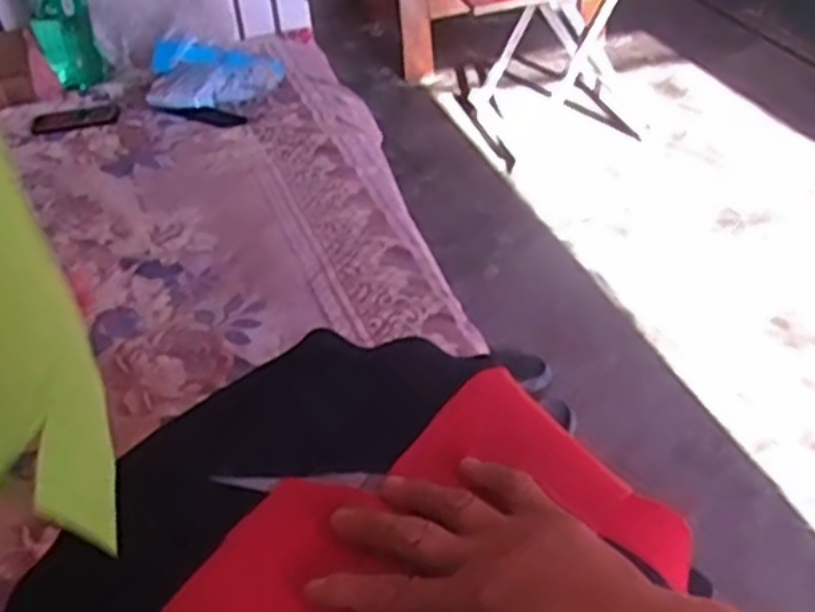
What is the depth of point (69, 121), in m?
1.401
